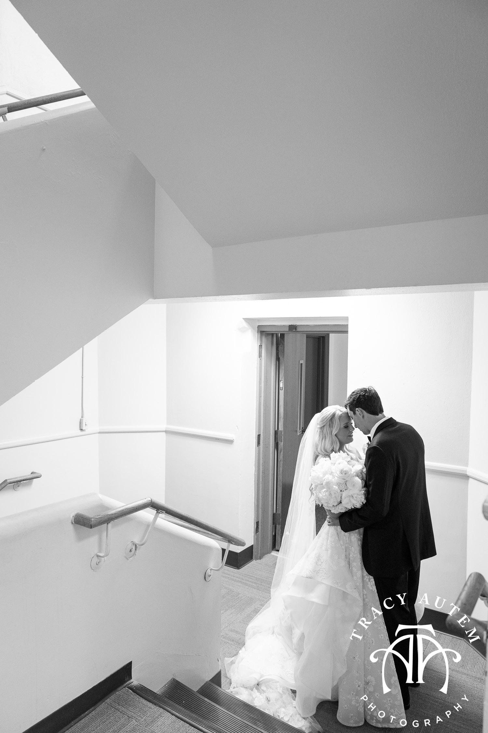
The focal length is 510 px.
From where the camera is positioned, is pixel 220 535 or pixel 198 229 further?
pixel 220 535

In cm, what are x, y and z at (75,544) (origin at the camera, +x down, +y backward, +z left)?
(76, -218, 72)

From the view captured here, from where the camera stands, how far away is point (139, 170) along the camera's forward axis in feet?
8.89

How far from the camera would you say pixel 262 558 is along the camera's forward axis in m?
5.49

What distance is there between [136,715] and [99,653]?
30 centimetres

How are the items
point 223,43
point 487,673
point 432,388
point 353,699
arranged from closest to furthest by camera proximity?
1. point 487,673
2. point 223,43
3. point 353,699
4. point 432,388

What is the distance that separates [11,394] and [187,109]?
1.37 metres

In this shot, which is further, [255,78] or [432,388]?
[432,388]

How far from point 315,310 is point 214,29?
126 inches

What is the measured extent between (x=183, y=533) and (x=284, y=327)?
2.74 meters

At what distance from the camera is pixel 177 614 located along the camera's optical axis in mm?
2846

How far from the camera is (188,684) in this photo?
9.75 ft

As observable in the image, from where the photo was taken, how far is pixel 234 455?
17.0ft

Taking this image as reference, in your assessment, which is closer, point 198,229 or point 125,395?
point 198,229

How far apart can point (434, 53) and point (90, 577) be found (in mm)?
2308

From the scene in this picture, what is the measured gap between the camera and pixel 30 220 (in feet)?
7.21

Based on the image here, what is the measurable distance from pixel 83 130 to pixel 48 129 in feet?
0.67

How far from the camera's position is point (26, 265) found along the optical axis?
2209mm

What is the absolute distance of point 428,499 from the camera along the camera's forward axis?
12.9 ft

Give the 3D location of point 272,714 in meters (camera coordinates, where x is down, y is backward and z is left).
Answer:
(2.06, -3.04, -0.17)

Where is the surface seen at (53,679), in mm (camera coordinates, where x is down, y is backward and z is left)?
(1278, -2098, 777)

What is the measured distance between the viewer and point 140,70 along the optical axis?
1794 millimetres

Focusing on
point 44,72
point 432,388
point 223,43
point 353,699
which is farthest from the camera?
point 44,72
